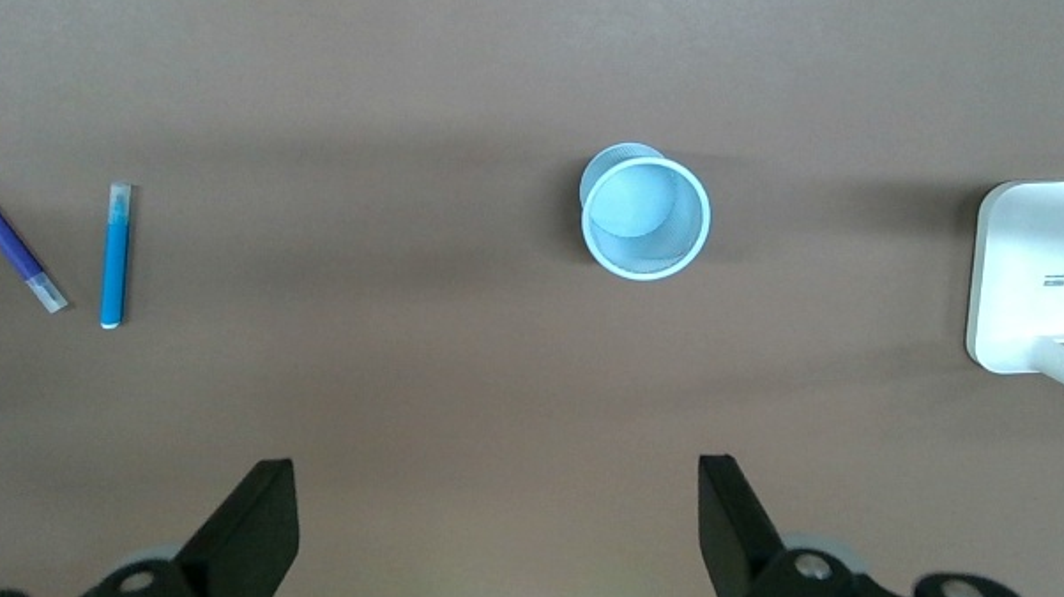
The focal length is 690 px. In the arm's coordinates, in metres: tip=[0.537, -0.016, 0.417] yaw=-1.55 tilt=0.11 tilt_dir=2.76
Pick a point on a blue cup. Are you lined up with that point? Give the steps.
Blue cup: at (646, 214)
Going straight down, the gripper lands at: (547, 180)
Offset right in the picture: about 0.082 m
Offset up in the picture: about -0.030 m
Picture right, in the arm's axes = (cos(yaw), sin(yaw)) = (cos(-1.55), sin(-1.55)) = (0.021, -1.000)
Picture up, in the arm's axes = (-sin(yaw), cos(yaw)) = (1.000, 0.021)
Move = offset right * picture right + offset up * picture up = 0.082 * (0.021, -1.000) + (-0.030) * (1.000, 0.021) = (-0.028, -0.083) m
Goal = tip + move = (0.537, -0.016) + (-0.028, -0.083) = (0.509, -0.099) m
Distance to move = sqrt((-0.028)^2 + (-0.083)^2) = 0.088 m
Lined up (within 0.02 m)? 0.088 >= 0.02, so no
